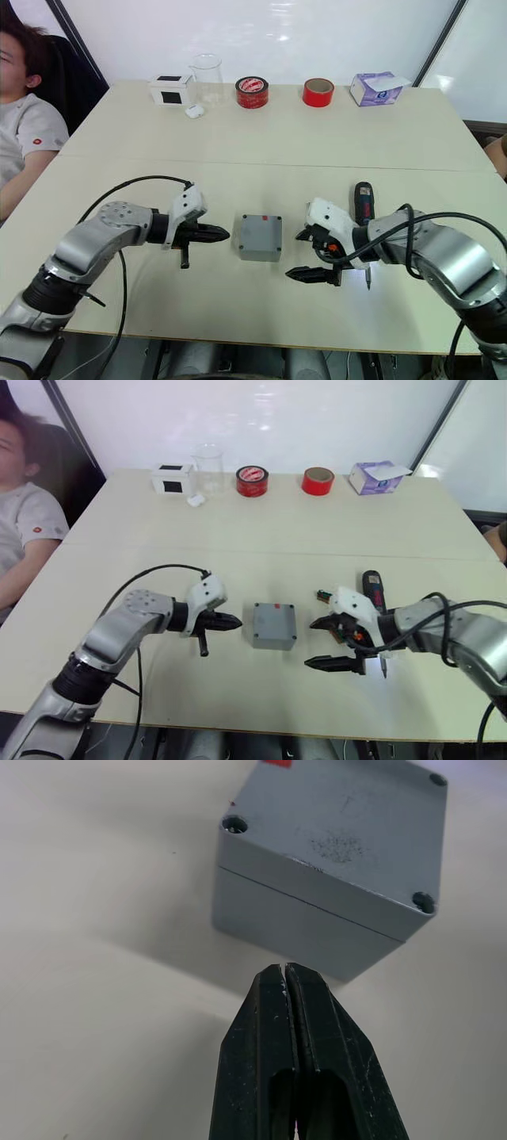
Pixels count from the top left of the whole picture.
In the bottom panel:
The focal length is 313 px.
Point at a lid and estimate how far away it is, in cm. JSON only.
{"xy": [341, 835], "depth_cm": 11.0}
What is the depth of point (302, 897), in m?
0.113
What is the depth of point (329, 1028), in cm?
6.3
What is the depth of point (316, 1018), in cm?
6.5
